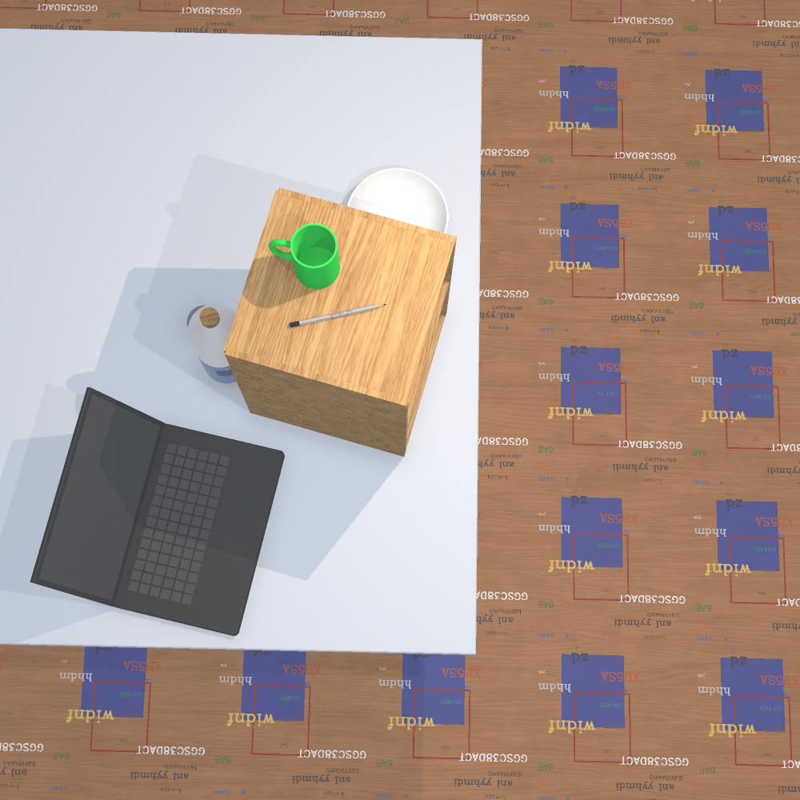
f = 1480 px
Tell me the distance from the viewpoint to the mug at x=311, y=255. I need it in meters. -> ~2.2 meters
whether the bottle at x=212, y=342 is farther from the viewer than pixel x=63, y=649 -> nope
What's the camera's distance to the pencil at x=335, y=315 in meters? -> ~2.2 meters
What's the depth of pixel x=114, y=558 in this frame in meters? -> ~2.5 meters
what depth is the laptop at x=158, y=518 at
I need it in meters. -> ~2.5 meters
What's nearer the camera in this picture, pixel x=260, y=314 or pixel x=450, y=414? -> pixel x=260, y=314
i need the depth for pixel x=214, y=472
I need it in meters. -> ~2.6 meters
